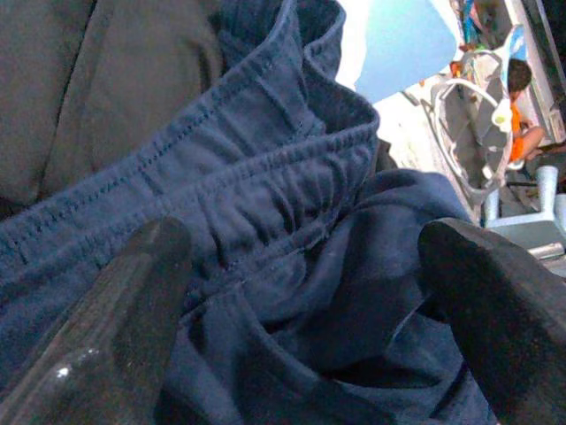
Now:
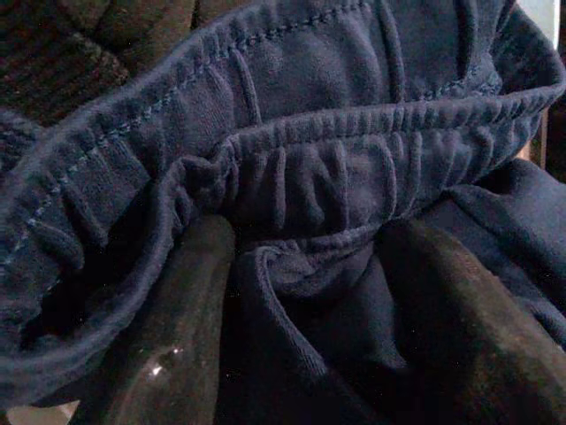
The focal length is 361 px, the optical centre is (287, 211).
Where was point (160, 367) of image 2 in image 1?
on the gripper
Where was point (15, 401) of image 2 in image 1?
on the gripper
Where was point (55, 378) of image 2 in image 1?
on the gripper
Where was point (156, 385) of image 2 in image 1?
on the gripper
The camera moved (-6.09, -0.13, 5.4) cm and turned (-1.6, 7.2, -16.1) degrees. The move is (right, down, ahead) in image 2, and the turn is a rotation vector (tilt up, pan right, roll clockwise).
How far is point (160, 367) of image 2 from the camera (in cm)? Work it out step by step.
Match in image 1: it moves with the camera, so can't triangulate
Depth by eye ≈ 5.2 cm
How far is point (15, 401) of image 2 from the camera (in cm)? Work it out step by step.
Match in image 1: it moves with the camera, so can't triangulate
Depth by eye ≈ 6.4 cm
